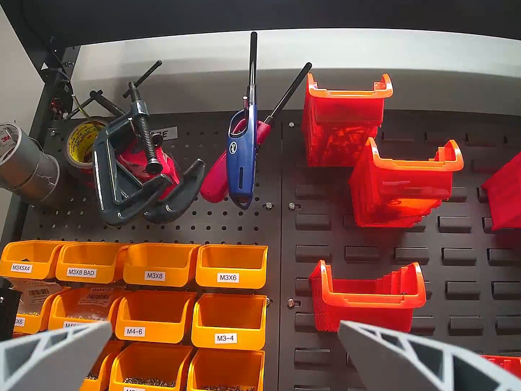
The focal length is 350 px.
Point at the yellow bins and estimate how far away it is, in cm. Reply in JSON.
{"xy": [152, 324], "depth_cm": 44.5}
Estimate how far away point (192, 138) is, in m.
0.611
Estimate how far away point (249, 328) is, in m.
0.428
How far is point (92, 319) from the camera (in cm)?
47.8
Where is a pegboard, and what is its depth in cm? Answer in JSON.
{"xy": [462, 273], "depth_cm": 48.6}
